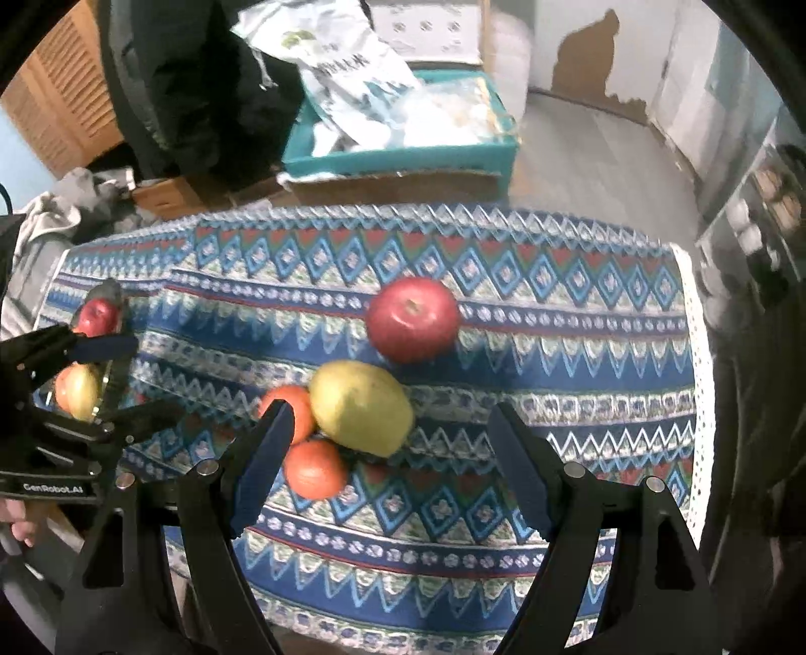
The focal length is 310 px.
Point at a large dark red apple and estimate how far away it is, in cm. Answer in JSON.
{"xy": [412, 319], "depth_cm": 21.0}
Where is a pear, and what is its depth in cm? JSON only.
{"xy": [362, 408], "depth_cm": 19.0}
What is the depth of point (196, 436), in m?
0.237
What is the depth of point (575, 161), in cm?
82.5
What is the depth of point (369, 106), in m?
0.395
